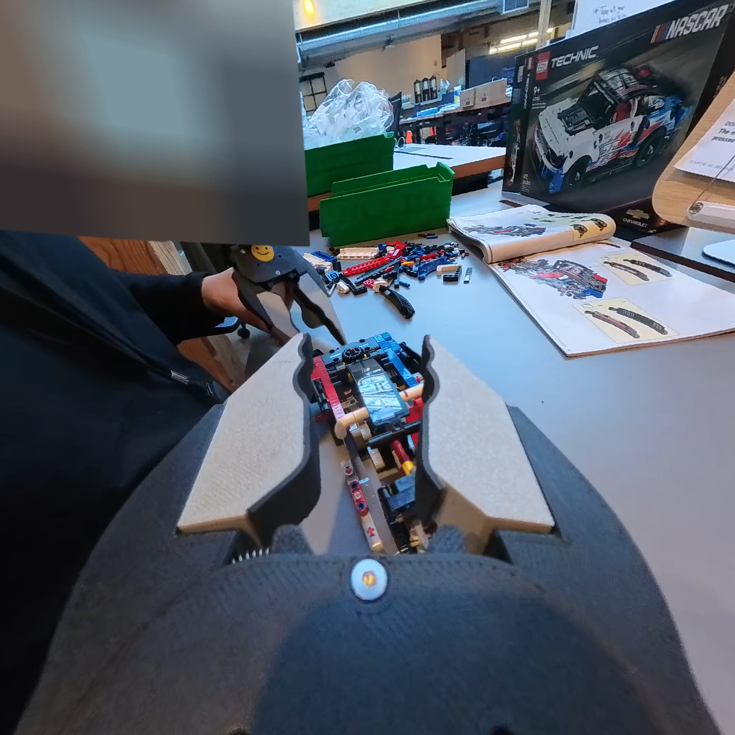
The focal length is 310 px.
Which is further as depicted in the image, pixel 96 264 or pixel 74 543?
pixel 96 264

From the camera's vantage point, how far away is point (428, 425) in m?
0.09

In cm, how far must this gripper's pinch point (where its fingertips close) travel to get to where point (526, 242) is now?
44.6

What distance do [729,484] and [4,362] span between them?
16.97 inches

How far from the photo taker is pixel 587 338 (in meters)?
0.32

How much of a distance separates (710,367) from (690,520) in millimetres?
160

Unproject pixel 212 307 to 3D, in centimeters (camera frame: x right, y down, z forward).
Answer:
(-20.7, -8.0, 41.2)

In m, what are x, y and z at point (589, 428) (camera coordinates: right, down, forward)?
(0.175, 0.048, 0.243)

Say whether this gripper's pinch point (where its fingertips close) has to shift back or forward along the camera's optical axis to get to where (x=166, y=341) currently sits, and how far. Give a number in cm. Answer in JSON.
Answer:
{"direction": "forward", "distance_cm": 17.4}

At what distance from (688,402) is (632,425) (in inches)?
2.12

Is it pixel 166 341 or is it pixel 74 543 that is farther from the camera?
pixel 166 341

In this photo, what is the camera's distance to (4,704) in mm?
145

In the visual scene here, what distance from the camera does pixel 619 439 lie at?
9.12 inches

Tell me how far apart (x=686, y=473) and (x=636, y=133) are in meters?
0.54

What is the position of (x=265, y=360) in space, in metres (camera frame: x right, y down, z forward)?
(-0.133, -0.009, 0.404)

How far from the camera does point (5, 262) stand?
0.19 metres

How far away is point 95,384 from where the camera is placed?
0.21 meters

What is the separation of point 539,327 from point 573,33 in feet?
10.44

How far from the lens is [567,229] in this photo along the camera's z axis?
477 millimetres

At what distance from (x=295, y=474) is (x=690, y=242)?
63.9 cm

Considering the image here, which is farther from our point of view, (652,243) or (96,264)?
(652,243)

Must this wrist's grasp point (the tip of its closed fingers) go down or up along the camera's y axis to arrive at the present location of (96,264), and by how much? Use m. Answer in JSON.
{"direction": "up", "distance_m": 0.077}

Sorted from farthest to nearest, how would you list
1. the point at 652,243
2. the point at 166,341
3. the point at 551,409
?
the point at 652,243 → the point at 166,341 → the point at 551,409

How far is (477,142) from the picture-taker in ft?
11.32

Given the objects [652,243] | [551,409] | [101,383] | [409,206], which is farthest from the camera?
[409,206]

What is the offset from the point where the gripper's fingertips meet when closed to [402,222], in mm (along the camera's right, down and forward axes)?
(76, -303, 523)

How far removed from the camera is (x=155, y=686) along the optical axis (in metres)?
0.04
